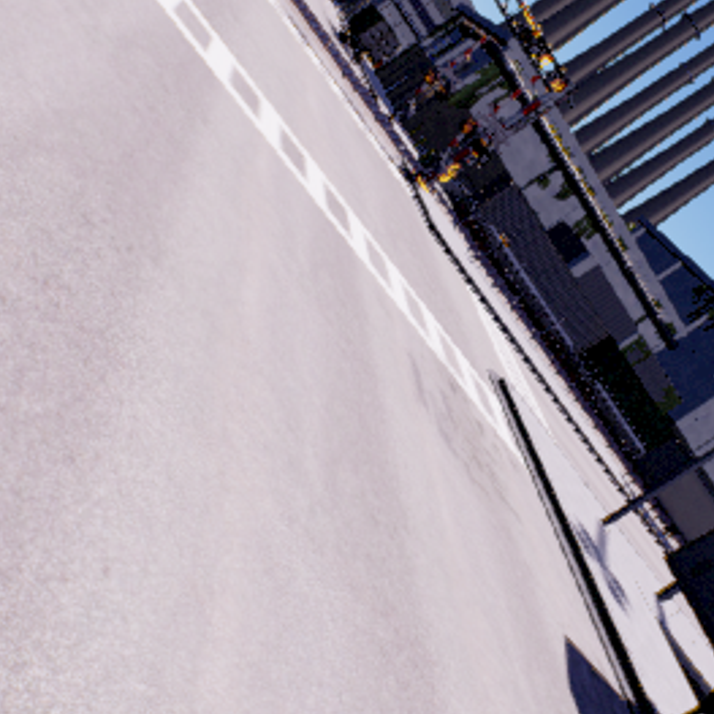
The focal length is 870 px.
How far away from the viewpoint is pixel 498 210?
50.1 meters

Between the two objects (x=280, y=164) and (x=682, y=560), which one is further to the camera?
(x=280, y=164)

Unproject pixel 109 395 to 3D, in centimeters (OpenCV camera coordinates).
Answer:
(-146, 21, 575)

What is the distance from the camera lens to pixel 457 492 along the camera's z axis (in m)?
12.1

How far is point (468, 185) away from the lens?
64239mm

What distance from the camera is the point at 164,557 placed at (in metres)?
5.19

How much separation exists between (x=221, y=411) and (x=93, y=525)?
88.8 inches

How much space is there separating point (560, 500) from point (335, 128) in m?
13.3

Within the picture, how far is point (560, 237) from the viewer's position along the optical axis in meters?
67.1

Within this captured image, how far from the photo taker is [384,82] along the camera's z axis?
7864 centimetres

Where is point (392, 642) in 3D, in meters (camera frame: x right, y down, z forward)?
(0.35, 2.27, 7.20)

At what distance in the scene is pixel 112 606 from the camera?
180 inches

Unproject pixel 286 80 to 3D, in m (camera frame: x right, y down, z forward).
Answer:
(-1.65, -7.20, 22.59)

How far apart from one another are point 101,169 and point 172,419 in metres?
2.76

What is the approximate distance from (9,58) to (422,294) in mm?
14254

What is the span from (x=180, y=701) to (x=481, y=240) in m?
47.9

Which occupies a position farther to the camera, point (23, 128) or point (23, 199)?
point (23, 128)

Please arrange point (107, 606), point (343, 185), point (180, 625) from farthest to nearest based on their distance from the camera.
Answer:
point (343, 185), point (180, 625), point (107, 606)

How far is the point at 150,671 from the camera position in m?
4.52

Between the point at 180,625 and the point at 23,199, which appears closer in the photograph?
the point at 180,625

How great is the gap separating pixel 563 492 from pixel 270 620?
15375mm

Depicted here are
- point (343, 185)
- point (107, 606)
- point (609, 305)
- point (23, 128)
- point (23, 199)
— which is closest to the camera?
point (107, 606)

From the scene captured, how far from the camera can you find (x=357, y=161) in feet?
84.8
